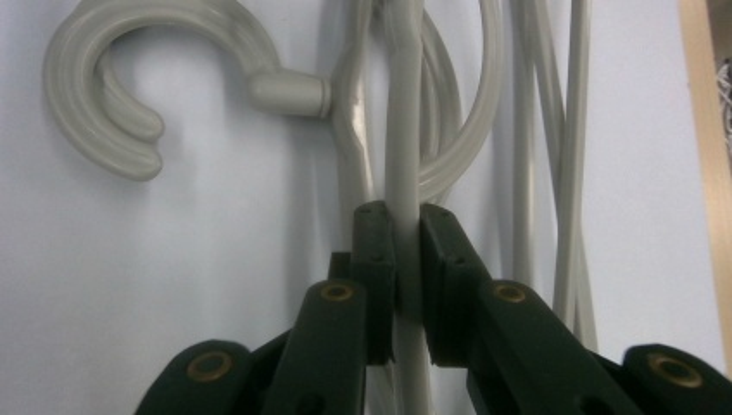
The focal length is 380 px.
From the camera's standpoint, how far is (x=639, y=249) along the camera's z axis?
222mm

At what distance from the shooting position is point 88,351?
0.360 feet

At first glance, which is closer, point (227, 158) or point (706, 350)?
point (227, 158)

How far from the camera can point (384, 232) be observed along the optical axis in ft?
0.283

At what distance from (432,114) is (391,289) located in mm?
103

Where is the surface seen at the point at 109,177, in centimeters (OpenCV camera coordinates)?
(-8.1, -1.0, 11.8)

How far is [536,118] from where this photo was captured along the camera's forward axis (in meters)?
0.199

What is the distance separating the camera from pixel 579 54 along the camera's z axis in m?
0.215

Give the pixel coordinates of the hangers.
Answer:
(406,130)

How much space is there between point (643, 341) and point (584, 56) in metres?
0.167

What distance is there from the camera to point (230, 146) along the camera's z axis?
134mm

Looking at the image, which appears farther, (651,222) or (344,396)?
(651,222)

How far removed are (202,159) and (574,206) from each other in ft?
0.586

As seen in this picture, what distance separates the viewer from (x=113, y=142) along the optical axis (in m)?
0.109

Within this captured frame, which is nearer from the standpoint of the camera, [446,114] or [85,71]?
[85,71]

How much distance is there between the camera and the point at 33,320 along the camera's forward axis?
10.6cm

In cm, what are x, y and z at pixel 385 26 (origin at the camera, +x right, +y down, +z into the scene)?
(0.9, -7.9, 16.3)

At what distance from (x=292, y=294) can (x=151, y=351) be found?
47mm
